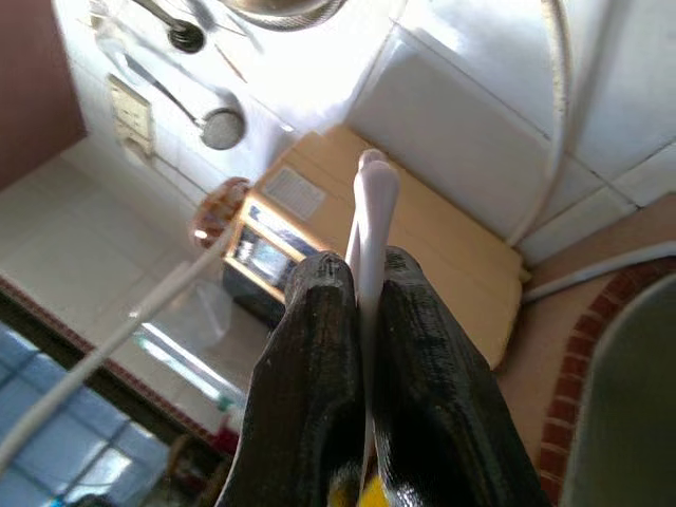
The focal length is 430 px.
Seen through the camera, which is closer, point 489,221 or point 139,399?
point 489,221

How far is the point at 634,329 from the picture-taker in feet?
1.04

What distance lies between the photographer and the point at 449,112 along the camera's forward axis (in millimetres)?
415

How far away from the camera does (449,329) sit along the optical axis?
66mm

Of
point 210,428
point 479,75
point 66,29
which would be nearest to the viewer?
point 479,75

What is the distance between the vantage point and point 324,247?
0.38 metres

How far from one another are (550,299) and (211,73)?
0.50 metres

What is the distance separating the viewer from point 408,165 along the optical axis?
0.49m

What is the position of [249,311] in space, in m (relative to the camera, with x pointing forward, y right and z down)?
(0.586, -0.122, 0.088)

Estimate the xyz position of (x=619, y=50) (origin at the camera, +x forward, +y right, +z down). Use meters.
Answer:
(0.305, 0.204, -0.142)

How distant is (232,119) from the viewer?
23.24 inches

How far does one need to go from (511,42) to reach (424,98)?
98 millimetres

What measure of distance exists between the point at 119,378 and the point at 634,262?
990 millimetres

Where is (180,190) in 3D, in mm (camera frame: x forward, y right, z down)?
(853, -318, -114)

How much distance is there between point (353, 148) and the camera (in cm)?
44.8

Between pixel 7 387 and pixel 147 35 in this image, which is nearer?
pixel 147 35

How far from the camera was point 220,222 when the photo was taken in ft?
1.84

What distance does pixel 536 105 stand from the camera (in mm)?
363

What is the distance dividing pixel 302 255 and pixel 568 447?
0.26 metres

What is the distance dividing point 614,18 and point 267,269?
1.190 feet

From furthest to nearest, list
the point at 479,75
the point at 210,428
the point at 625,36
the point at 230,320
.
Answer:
the point at 210,428
the point at 230,320
the point at 479,75
the point at 625,36

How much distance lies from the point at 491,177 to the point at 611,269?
0.14 metres
